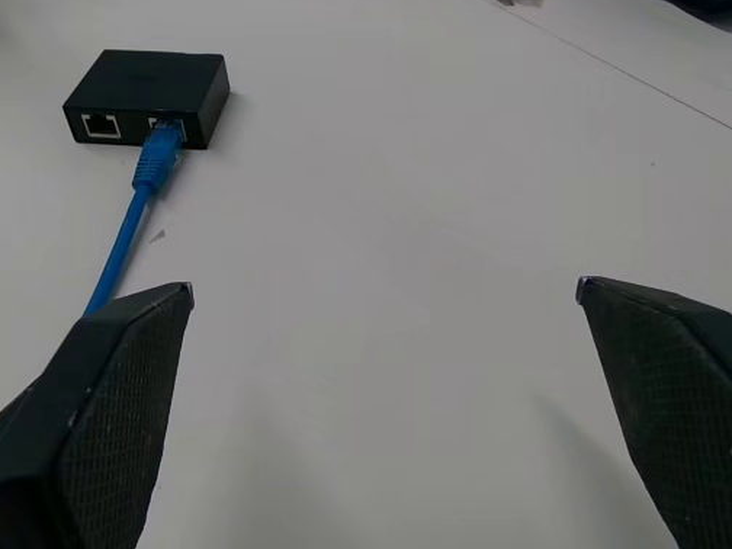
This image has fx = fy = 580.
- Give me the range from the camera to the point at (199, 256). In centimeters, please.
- That's 18.8 cm.
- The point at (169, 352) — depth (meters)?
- That's 0.090 m.
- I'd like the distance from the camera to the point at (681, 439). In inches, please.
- Estimated at 3.0 in.
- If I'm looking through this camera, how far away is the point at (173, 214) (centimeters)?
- About 20.1 cm.
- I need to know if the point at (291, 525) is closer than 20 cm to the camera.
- yes
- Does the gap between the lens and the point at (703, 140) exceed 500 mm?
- no
